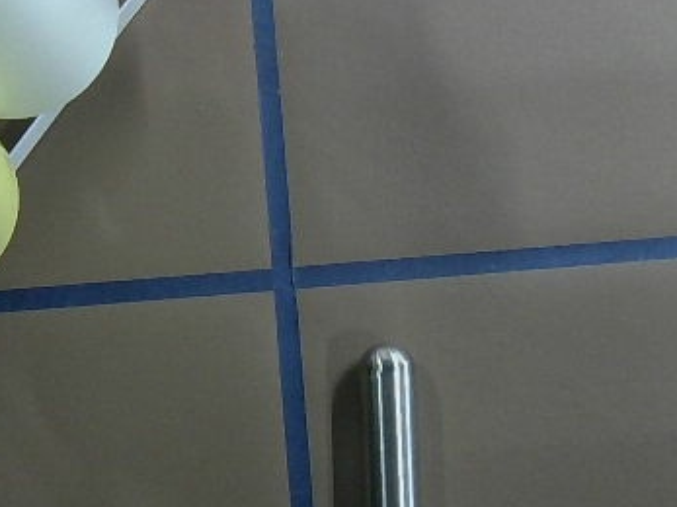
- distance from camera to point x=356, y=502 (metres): 0.39
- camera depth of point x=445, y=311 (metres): 0.40
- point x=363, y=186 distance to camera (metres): 0.41
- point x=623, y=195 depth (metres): 0.41
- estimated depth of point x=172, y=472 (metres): 0.39
